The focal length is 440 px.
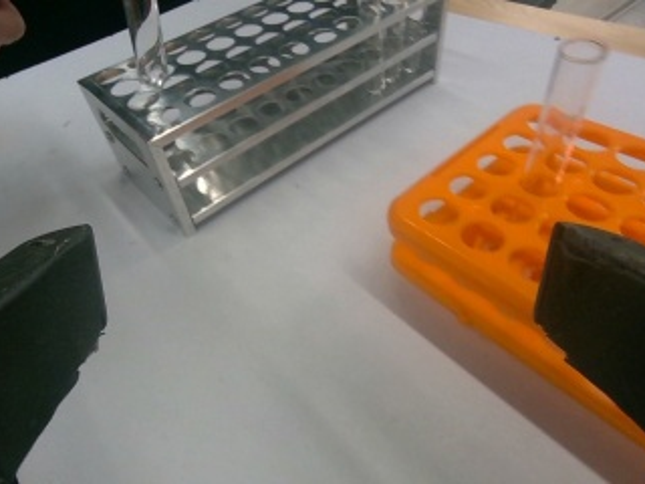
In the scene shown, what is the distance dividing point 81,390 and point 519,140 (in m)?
0.260

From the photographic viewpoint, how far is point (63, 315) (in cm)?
7.2

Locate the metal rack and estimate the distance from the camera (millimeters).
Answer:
[265,91], 251 millimeters

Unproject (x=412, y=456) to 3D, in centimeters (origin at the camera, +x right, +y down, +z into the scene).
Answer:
(3.6, 8.7, 17.9)

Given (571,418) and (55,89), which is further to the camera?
(55,89)

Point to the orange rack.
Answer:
(504, 202)

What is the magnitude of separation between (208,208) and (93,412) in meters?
0.128

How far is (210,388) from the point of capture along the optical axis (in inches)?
8.01

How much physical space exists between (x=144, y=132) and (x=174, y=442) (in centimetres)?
15.2

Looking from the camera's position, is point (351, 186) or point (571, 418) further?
point (351, 186)

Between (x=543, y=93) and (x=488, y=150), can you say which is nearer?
(x=488, y=150)

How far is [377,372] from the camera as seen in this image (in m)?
0.204

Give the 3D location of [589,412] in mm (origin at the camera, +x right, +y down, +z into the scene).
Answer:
(109, 70, 188)

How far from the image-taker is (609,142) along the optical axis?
22.7 centimetres

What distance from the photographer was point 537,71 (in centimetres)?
36.8

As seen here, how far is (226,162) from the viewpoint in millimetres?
265

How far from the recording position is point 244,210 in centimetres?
28.2

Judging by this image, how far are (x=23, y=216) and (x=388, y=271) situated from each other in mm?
255

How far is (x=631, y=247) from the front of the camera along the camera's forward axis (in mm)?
76
